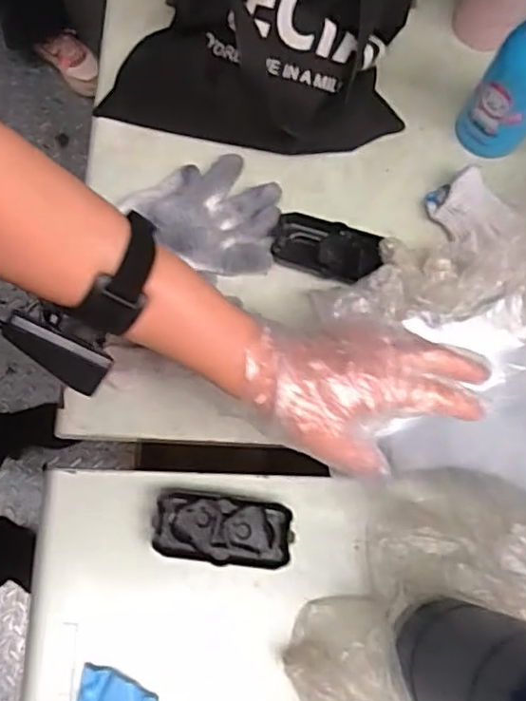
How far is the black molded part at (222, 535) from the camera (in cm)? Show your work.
Endpoints: (152, 518), (293, 542)
Actual span ≈ 11.7 cm
Span in pixels = sqrt((293 - 152)^2 + (542 - 518)^2) = 143 px
Focal length ≈ 620 px
Depth = focal length * actual span / span in pixels = 620 * 11.7 / 143 = 50.7 cm
